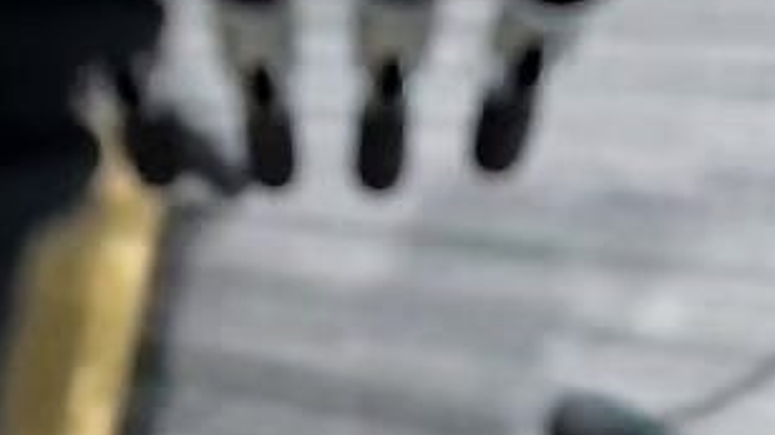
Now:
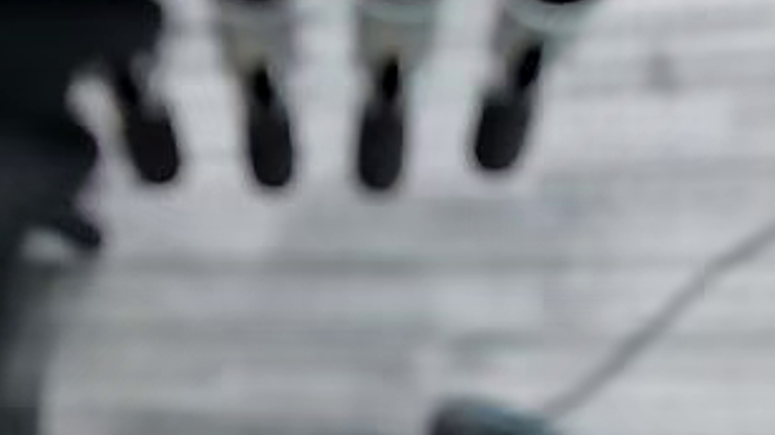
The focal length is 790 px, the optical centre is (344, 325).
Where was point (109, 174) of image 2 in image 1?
hidden
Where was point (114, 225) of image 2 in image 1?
hidden
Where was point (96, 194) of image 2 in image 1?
hidden
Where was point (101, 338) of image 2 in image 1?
[232, 286]
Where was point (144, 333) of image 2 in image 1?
[274, 287]
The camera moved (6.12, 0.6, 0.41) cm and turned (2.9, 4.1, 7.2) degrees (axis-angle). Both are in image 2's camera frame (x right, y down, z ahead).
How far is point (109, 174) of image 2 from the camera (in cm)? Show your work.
Match in image 1: hidden, so can't triangulate
Estimated depth ≈ 71.6 cm
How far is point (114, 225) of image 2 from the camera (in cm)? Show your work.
Match in image 1: hidden, so can't triangulate
Estimated depth ≈ 70.9 cm
